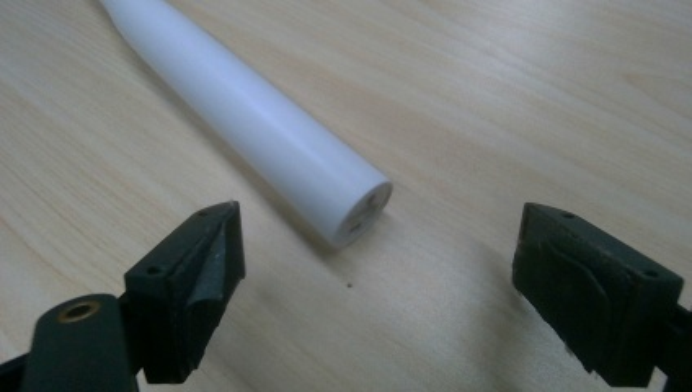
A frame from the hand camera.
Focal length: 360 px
Say the depth of the spot at pixel (627,178). (in meters) Tell me briefly. About 0.124 metres from the camera.
how much further is the spot at pixel (661,80) than the spot at pixel (230,283) from the cam
(in meters) Tell me briefly. 0.059 metres, approximately.
Is the spot at pixel (317,177) nearer than 0.16 metres to the camera or not? yes
From the camera, how far is the spot at pixel (84,18) (meters)? Tell me briefly. 0.176 metres or so.
